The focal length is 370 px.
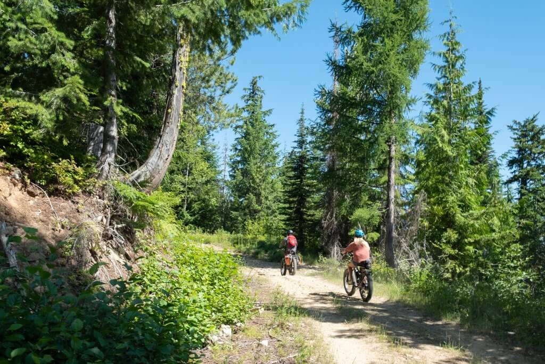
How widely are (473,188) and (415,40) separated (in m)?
6.51

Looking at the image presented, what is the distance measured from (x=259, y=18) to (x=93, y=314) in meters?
7.82

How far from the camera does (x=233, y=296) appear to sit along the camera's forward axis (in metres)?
7.18

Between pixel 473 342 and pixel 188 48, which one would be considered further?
pixel 188 48

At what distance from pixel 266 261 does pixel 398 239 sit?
7.51 metres

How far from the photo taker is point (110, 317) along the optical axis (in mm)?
3477

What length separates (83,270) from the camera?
591 centimetres

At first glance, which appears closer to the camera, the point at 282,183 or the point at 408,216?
the point at 408,216

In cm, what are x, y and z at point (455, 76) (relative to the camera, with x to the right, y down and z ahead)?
(802, -461, 1609)

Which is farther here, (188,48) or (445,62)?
(445,62)

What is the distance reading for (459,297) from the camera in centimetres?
877

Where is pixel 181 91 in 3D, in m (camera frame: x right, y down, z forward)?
(-2.46, -2.45, 9.95)

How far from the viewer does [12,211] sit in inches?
243

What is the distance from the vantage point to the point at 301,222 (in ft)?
79.1

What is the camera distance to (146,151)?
37.0 ft

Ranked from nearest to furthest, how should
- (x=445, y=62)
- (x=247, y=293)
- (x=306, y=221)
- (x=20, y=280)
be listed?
(x=20, y=280), (x=247, y=293), (x=445, y=62), (x=306, y=221)

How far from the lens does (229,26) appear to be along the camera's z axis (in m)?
9.20

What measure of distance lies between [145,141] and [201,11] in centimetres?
480

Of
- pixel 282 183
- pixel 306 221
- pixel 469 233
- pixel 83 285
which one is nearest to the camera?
pixel 83 285

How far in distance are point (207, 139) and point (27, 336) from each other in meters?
44.5

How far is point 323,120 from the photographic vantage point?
1683 centimetres

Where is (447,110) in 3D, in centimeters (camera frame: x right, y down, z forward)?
(758, -311, 1595)

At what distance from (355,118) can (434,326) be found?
355 inches
